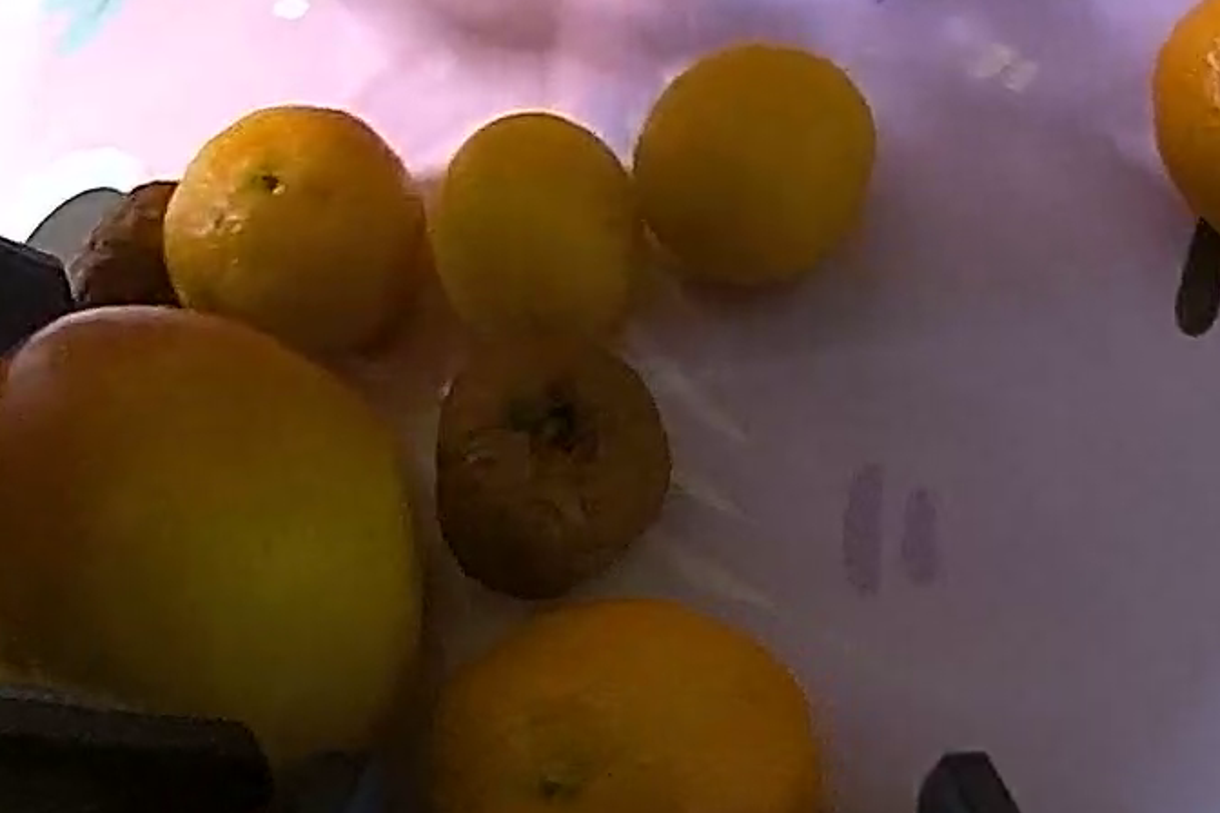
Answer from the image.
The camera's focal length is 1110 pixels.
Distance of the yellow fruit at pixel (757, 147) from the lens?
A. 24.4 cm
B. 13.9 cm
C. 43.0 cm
B. 13.9 cm
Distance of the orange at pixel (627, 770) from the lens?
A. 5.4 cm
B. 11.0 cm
B. 11.0 cm
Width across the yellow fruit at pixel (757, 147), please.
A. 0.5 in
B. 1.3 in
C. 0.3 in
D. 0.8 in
B. 1.3 in
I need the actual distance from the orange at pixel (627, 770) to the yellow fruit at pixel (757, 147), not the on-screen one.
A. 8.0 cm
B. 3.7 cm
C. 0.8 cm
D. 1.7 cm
A. 8.0 cm
